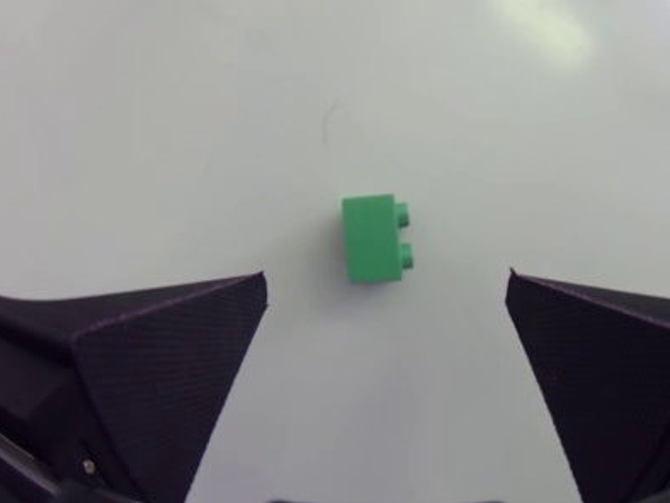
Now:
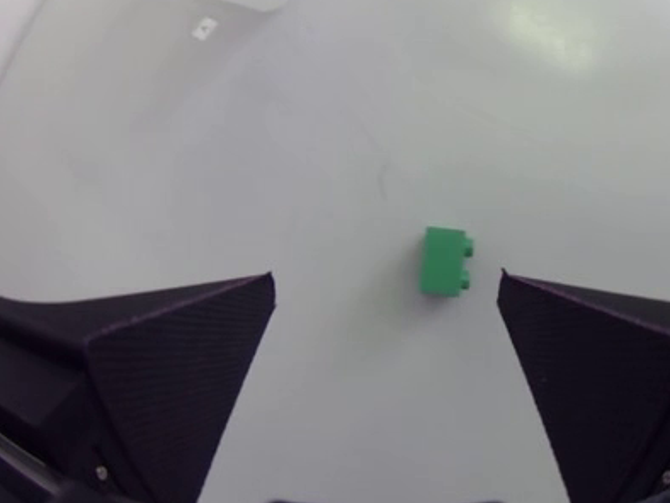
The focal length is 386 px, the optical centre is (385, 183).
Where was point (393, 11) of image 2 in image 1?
out of view
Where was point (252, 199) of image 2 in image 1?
[176, 127]
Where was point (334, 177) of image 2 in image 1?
[271, 114]
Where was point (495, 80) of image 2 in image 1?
[483, 35]
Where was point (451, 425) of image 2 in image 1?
[365, 430]
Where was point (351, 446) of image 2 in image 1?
[248, 432]
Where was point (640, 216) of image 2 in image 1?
[623, 225]
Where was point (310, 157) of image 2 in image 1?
[249, 86]
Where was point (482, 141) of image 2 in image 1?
[454, 101]
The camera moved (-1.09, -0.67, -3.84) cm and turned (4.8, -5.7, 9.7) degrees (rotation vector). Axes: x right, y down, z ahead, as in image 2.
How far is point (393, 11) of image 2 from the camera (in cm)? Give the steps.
Same point in image 1: out of view, so can't triangulate
Estimated depth ≈ 24.1 cm
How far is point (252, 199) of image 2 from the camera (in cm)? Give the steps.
Same point in image 1: (176, 127)
Lens distortion: too large to triangulate
Estimated depth ≈ 23.0 cm
